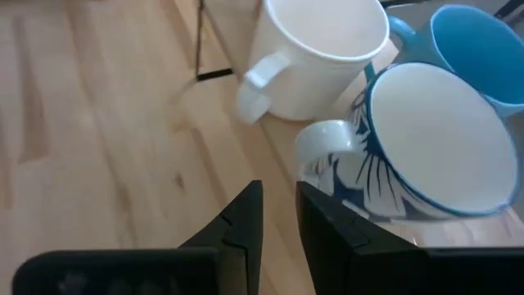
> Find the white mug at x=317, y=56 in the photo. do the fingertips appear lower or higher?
Lower.
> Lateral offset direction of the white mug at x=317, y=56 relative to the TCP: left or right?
Right.
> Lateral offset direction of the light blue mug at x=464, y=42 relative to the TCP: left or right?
Right.
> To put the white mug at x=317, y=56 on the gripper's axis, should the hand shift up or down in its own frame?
Up.
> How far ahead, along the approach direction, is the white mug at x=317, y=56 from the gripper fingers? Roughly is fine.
3 inches.
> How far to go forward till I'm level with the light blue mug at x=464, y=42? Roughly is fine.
5 inches.
